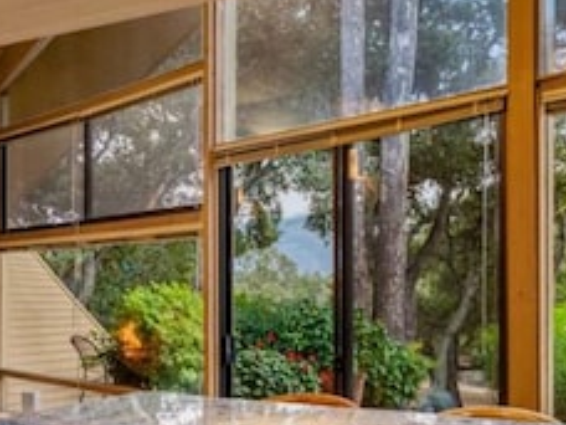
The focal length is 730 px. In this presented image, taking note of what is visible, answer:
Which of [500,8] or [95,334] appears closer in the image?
[500,8]

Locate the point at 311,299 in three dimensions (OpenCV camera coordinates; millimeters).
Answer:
(170, 557, 4534)

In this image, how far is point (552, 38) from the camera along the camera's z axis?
3714mm

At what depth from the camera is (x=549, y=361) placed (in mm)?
3542

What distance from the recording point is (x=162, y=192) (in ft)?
18.5

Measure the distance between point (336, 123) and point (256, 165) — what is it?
0.74m

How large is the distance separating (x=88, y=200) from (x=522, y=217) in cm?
398

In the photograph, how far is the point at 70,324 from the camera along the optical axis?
22.1ft

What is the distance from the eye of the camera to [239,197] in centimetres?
503

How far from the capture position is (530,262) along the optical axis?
3.57 metres

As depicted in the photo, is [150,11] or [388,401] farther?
[388,401]

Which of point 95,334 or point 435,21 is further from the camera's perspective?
point 95,334

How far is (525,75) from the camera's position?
3.69 metres

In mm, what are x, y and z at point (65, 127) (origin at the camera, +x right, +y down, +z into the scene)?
(-2011, -757, 6665)

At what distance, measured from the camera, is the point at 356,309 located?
14.2ft

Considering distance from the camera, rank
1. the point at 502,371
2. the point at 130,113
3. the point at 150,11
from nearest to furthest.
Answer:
the point at 150,11 < the point at 502,371 < the point at 130,113

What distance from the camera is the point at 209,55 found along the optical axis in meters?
5.25

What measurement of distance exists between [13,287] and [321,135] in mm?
4367

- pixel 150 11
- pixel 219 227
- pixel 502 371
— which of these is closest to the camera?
pixel 150 11

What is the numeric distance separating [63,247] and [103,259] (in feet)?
2.04

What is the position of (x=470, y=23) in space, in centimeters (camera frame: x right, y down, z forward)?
(97, -97, 399)

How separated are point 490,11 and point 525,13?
23 cm

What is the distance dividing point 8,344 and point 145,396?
5231 mm
